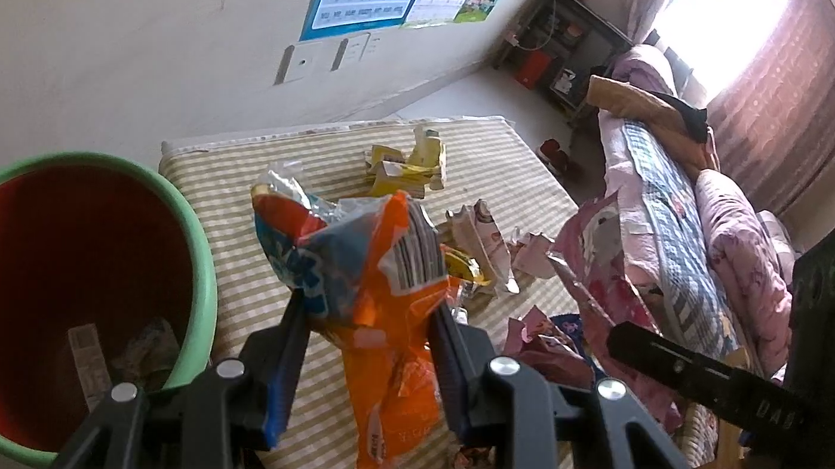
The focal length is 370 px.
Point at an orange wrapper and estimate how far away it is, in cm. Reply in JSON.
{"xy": [390, 309], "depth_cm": 9.4}
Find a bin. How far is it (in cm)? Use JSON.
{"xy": [193, 243], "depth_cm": 22.2}
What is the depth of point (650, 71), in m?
1.551
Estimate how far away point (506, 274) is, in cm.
31.2
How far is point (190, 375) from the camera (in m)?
0.175
